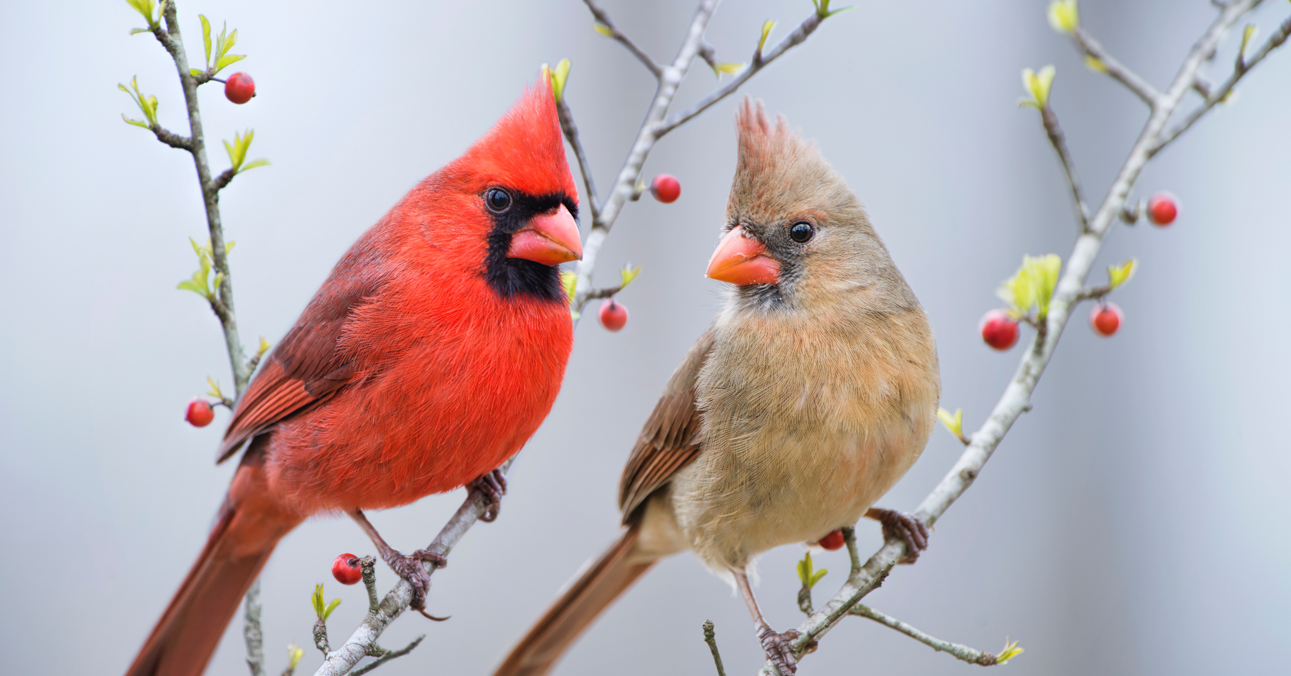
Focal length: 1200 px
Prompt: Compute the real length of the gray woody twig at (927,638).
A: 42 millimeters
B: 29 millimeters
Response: A

